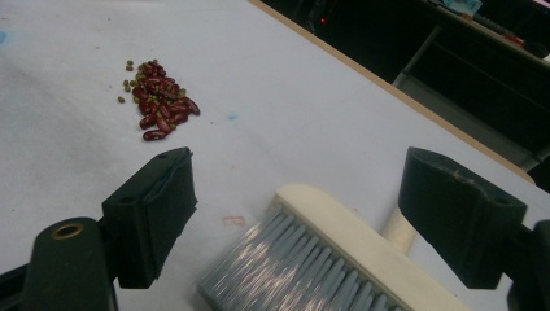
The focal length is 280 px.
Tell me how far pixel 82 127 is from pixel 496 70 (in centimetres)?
162.3

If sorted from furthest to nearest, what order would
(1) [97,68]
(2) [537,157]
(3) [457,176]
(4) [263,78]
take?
(2) [537,157], (4) [263,78], (1) [97,68], (3) [457,176]

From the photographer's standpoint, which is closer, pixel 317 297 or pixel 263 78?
pixel 317 297

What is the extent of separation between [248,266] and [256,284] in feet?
0.036

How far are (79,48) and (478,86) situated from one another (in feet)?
5.317

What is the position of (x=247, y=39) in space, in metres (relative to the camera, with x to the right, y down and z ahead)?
(-0.037, -0.157, 0.381)

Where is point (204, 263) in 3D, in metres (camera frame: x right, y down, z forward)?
(-0.038, 0.059, 0.152)

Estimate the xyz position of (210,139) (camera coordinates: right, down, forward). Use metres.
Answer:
(-0.050, -0.013, 0.221)

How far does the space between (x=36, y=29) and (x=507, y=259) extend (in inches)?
13.42

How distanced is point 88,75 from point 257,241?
18.9cm

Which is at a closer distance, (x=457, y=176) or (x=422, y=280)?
(x=457, y=176)

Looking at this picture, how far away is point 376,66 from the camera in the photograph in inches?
65.52

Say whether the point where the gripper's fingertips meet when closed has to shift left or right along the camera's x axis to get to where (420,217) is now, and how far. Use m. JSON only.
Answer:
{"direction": "right", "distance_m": 0.036}

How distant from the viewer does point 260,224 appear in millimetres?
171

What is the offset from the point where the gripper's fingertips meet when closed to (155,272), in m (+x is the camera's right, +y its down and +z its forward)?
(-0.038, 0.022, -0.043)

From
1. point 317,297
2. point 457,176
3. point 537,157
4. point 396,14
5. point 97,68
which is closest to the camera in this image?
point 457,176

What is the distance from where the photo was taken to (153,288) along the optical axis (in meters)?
0.135

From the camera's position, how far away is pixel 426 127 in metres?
0.381

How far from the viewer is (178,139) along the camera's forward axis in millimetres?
209

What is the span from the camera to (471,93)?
1.382 metres

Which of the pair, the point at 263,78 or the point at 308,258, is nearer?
the point at 308,258

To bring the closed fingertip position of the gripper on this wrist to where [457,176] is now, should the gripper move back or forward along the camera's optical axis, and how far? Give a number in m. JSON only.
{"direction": "back", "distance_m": 0.038}

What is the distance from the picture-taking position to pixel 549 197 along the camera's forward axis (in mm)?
360

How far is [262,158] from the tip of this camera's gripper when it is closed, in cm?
11.5

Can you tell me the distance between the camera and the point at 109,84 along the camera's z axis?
22.4cm

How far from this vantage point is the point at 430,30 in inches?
55.53

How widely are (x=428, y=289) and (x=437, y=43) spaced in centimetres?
155.0
